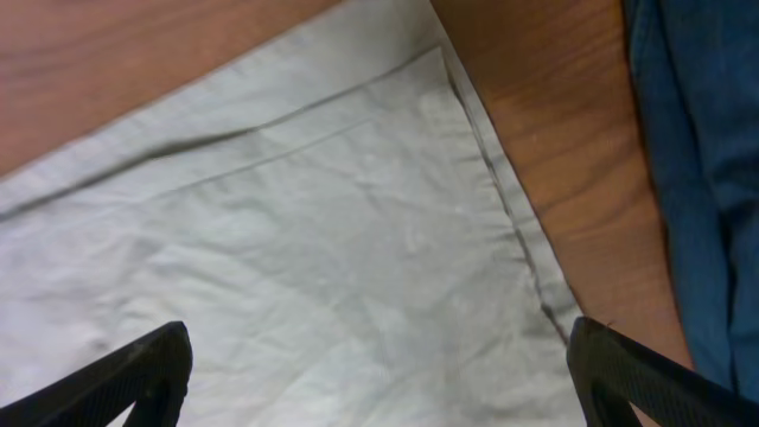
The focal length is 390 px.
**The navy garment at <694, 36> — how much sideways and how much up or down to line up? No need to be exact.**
Adjust 146 mm to the right and 72 mm up.

